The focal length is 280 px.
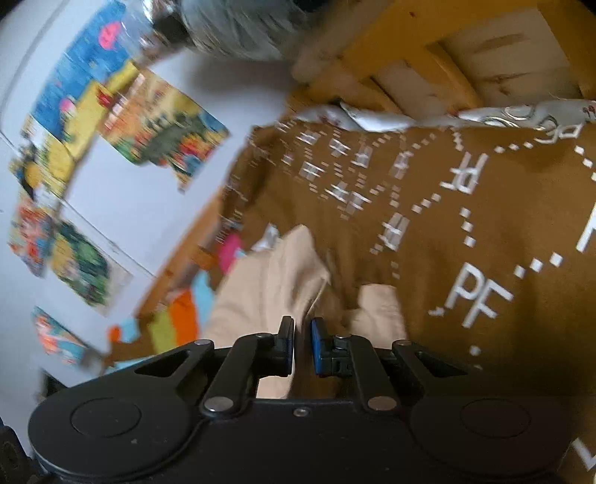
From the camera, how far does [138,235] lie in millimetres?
797

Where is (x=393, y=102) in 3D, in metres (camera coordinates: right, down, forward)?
(0.148, -0.255, 0.392)

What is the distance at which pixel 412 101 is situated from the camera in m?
0.347

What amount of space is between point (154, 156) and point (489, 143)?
844mm

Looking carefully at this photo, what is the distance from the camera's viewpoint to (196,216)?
29.73 inches

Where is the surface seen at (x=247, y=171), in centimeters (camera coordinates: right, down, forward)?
(-13.0, -19.7, 61.4)

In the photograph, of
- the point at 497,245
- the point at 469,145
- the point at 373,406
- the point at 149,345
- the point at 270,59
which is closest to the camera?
the point at 373,406

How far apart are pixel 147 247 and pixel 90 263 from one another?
26.4 cm

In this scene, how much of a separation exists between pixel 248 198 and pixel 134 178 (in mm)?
409

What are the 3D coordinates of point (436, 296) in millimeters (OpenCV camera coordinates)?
(76, 22, 147)

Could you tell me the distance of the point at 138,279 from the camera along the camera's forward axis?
849 mm

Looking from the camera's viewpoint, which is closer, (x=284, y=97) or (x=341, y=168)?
(x=341, y=168)

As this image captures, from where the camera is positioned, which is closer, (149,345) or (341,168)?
(341,168)

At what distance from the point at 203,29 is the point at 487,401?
57.4 cm

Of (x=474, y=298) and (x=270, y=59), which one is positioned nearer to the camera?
(x=474, y=298)

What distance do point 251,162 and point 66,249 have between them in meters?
0.800

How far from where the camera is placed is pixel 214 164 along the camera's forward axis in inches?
29.88

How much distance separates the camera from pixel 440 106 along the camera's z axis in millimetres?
300

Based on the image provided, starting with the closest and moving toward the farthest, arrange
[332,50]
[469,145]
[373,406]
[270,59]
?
1. [373,406]
2. [469,145]
3. [332,50]
4. [270,59]

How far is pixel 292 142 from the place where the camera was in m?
0.510

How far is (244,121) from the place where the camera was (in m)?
0.724

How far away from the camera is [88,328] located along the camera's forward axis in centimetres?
88.3

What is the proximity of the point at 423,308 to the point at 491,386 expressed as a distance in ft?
0.343
